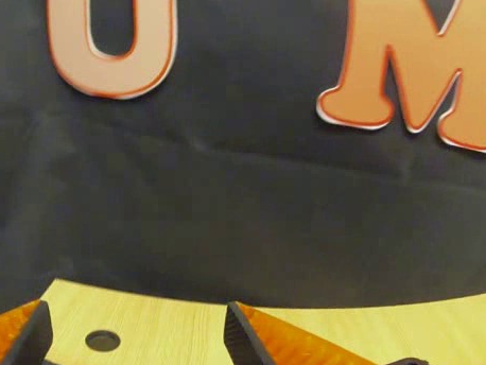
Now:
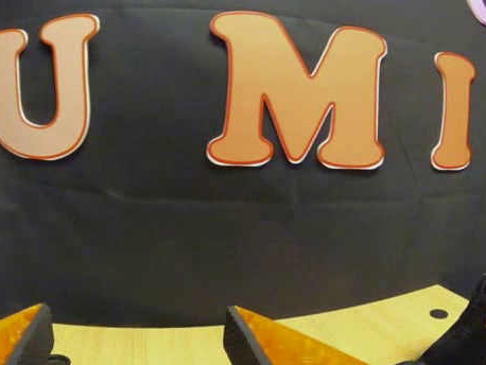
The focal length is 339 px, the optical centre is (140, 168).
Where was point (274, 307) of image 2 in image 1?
[356, 293]
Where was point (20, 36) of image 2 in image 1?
out of view
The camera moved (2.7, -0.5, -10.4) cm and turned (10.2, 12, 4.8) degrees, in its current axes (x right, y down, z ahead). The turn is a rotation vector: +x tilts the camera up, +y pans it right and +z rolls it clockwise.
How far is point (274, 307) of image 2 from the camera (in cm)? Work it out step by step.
In image 1: (356, 293)
Lens distortion: too large to triangulate
Depth ~ 61.4 cm
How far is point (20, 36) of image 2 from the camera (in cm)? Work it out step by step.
In image 1: out of view, so can't triangulate
Depth ~ 60.4 cm
